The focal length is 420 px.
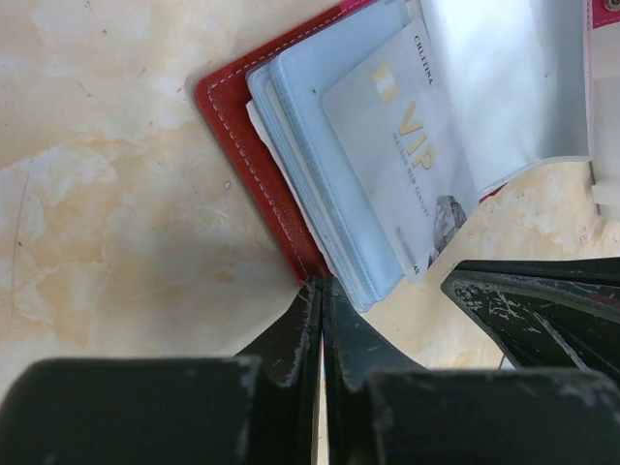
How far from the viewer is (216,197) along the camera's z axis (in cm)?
12.9

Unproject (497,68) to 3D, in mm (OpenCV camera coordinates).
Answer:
(75, -65, 163)

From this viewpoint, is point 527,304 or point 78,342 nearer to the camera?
point 78,342

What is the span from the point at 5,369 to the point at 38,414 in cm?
9.5

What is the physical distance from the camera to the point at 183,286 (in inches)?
5.06

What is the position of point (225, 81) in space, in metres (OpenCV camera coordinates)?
(-0.024, -0.043, 0.120)

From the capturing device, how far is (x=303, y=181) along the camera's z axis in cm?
13.2

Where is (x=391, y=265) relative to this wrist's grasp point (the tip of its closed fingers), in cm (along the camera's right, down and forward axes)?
(2.7, -0.7, 0.8)

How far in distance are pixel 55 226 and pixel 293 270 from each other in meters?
0.07

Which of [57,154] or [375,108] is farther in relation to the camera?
[375,108]

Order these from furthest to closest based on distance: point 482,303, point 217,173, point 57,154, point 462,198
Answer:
point 462,198
point 482,303
point 217,173
point 57,154

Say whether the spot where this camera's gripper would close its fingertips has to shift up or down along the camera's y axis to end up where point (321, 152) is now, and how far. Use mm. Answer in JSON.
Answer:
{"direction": "up", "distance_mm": 44}

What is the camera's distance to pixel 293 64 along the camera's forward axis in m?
0.12

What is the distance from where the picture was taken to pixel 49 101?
101 millimetres

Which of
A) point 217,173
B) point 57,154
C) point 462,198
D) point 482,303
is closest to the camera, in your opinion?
point 57,154

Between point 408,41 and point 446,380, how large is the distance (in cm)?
13.5

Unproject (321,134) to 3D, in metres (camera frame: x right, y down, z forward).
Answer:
(0.003, -0.030, 0.127)

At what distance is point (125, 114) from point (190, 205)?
0.03 m

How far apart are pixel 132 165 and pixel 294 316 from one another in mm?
59

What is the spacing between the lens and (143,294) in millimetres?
122

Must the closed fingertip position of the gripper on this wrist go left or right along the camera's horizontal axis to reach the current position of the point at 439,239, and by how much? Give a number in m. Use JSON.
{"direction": "right", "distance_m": 0.049}

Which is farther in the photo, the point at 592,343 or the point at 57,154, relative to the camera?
the point at 592,343

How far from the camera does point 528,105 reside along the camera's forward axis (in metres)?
0.17

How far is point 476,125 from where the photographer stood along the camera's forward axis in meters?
0.17

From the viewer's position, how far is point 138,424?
3.2cm

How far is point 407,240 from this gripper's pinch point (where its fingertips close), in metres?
0.04
